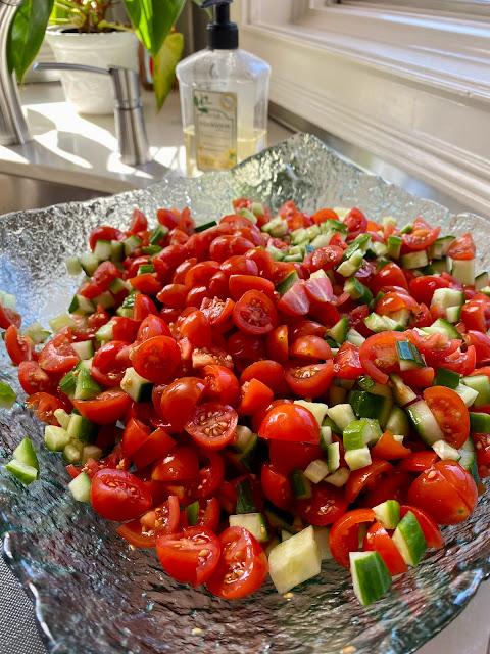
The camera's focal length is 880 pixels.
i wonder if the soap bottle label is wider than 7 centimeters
no
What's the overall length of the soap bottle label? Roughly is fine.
8 centimeters
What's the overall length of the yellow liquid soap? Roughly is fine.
9 centimeters
